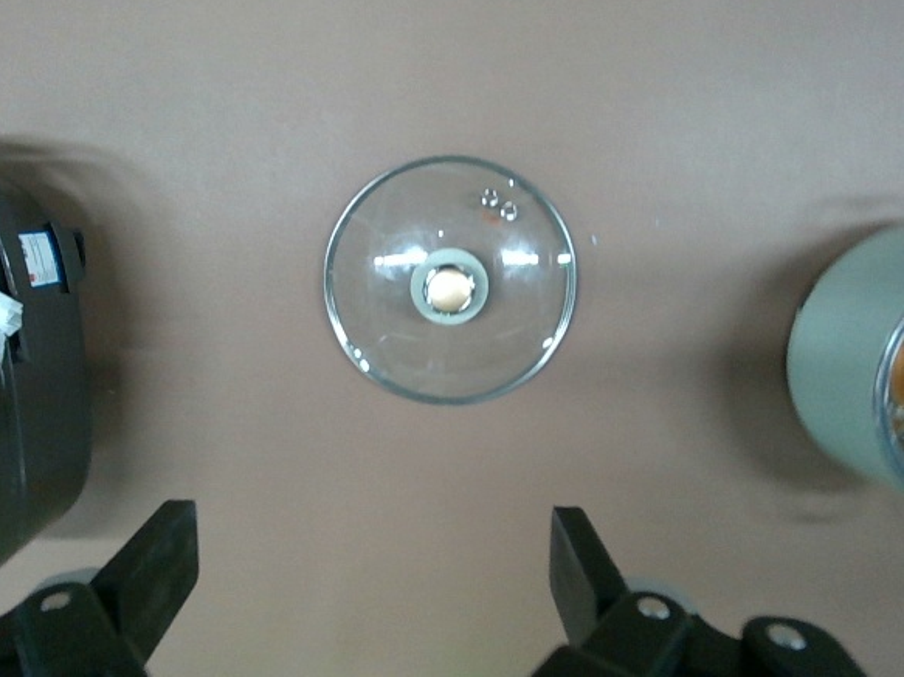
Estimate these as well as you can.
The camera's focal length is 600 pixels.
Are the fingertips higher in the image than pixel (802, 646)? yes
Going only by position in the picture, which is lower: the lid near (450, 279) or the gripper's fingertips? the gripper's fingertips
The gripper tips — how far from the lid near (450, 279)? 37.6 centimeters
